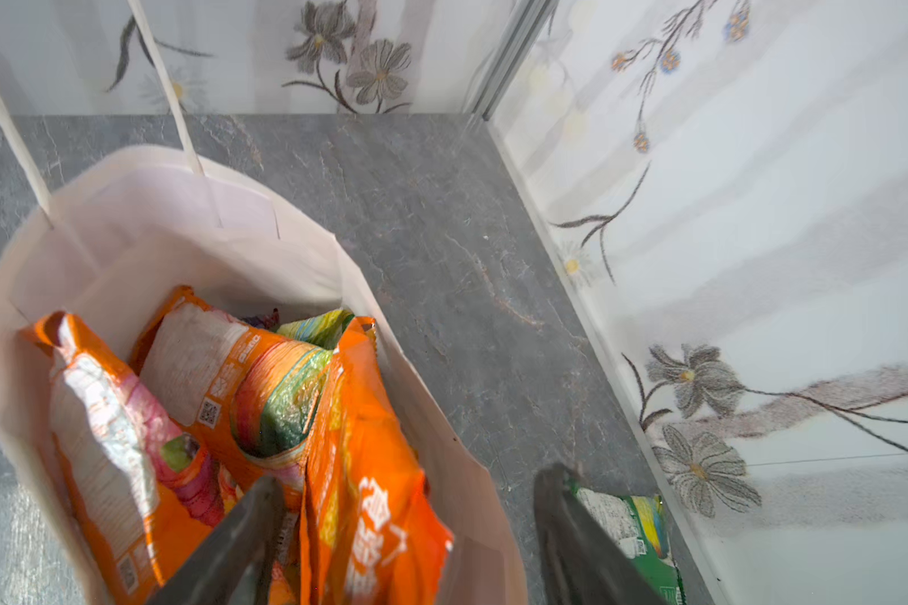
If both were identical tools, which would look larger to this wrist camera, the green packet at (x=636, y=533) or the orange packet at (x=364, y=481)?
the orange packet

If a depth cutoff kept only the closer of the orange packet at (x=364, y=481) and the green packet at (x=636, y=533), would the orange packet at (x=364, y=481) be cut out?
no

Suppose the green packet at (x=636, y=533) is to be moved into the orange packet at (x=364, y=481)'s column of the photo. Is the needed shift toward the left?
yes

Someone behind the camera is looking at the orange packet at (x=364, y=481). Which way should they turn their head to see the green packet at (x=636, y=533), left or right?
right

